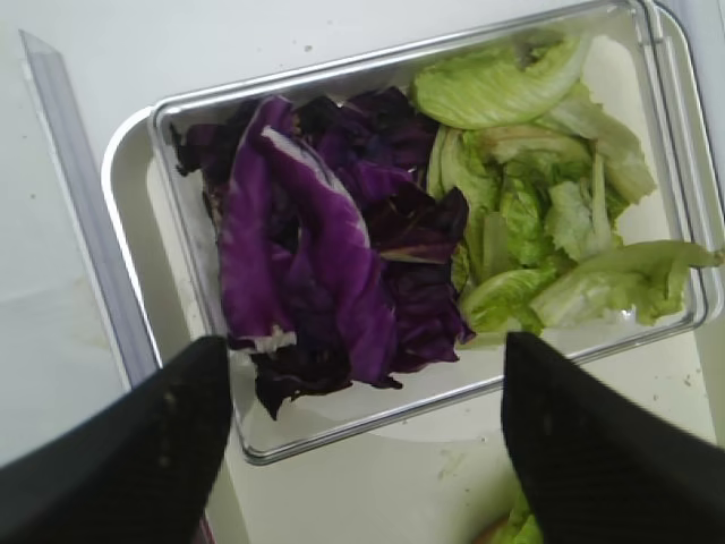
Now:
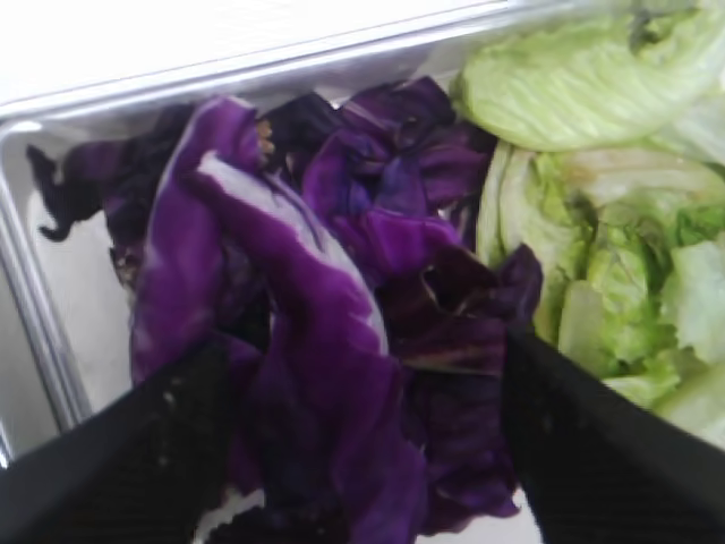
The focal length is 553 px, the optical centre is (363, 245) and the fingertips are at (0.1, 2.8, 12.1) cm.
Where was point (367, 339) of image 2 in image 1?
[356, 237]
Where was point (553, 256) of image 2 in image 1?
[478, 198]
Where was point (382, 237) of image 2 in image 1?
[365, 179]
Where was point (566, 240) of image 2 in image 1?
[486, 188]
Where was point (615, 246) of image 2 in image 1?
[516, 190]
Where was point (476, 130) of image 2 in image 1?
[425, 119]
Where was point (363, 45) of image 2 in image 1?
[353, 64]
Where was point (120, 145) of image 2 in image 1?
[214, 127]
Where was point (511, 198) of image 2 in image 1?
[447, 159]
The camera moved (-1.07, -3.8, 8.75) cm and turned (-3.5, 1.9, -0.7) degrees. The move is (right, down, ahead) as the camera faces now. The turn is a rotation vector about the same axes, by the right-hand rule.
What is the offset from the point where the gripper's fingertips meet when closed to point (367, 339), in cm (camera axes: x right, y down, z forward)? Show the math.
Same point in image 1: (356, 237)
Lens distortion: small
Without the rotation = (356, 237) rotated by (3.5, -1.9, 0.7) degrees = (338, 203)
Parallax in y = 203 - 339 = -136 px
Pixels from centre = 203 - 245 = -42 px
Depth = (focal length * move down - pixels from centre * move ahead) / parallax = (553 * (-3.8) - (-42) * 8.75) / (-136) = (-2101.4 - (-367.5)) / (-136) = -1733.9 / (-136) = 12.7 cm
Right of the camera = (x - centre x) * depth / focal length = (367 - 363) * 12.7 / 553 = 0.1 cm
Down from the camera = (y - centre y) * depth / focal length = (339 - 245) * 12.7 / 553 = 2.2 cm
From the fingertips = (right, down, depth) - fingertips = (0.1, 2.2, 12.7) - (0.1, 2.8, 12.1) = (0.0, -0.6, 0.6) cm
Would closing now pinch that exact spot? maybe
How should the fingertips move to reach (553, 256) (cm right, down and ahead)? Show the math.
Same point in image 1: (478, 198)
Lens distortion: small
Without the rotation = (478, 198) rotated by (3.5, -1.9, 0.7) degrees = (460, 165)
Parallax in x = 460 - 553 = -93 px
Pixels from centre = 460 - 363 = 97 px
Depth = (focal length * move right - pixels from centre * move ahead) / parallax = (553 * (-1.07) - 97 * 8.75) / (-93) = (-591.71 - 848.75) / (-93) = -1440.46 / (-93) = 15.5 cm
Right of the camera = (x - centre x) * depth / focal length = (553 - 363) * 15.5 / 553 = 5.3 cm
Down from the camera = (y - centre y) * depth / focal length = (256 - 245) * 15.5 / 553 = 0.3 cm
From the fingertips = (right, down, depth) - fingertips = (5.3, 0.3, 15.5) - (0.1, 2.8, 12.1) = (5.2, -2.5, 3.4) cm
Would closing now pinch that exact spot? no
